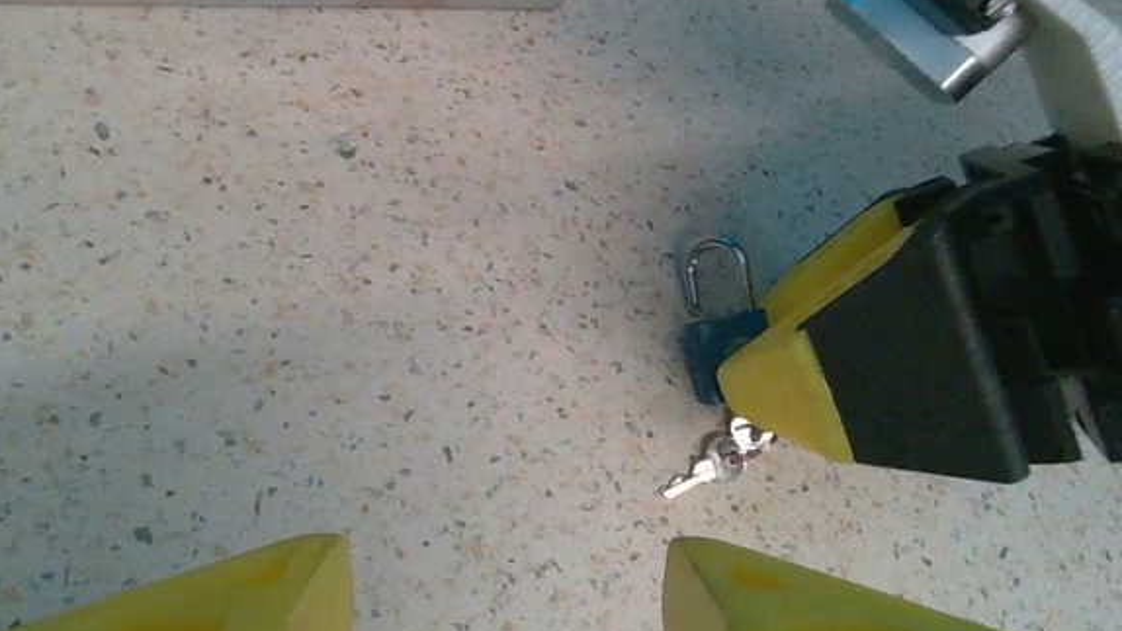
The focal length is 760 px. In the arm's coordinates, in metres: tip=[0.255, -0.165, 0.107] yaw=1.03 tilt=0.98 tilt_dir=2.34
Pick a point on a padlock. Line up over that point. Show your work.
Padlock: at (714, 317)
Where the gripper would land: (358, 617)
Error right in the picture ≈ 0.105 m
Error up in the picture ≈ 0.091 m
Picture right, in the arm's axes = (cos(yaw), sin(yaw)) = (cos(1.03), sin(1.03)) = (0.515, 0.857)
Picture up, in the arm's axes = (-sin(yaw), cos(yaw)) = (-0.857, 0.515)
Move = error right · picture right + error up · picture up = 0.105 · (0.515, 0.857) + 0.091 · (-0.857, 0.515) = (-0.024, 0.137) m
Goal = tip + move = (0.255, -0.165) + (-0.024, 0.137) = (0.231, -0.028) m
Distance to move = √((-0.024)² + 0.137²) = 0.139 m
Lined up before the move (within 0.02 m)? 0.139 ≥ 0.02, so no
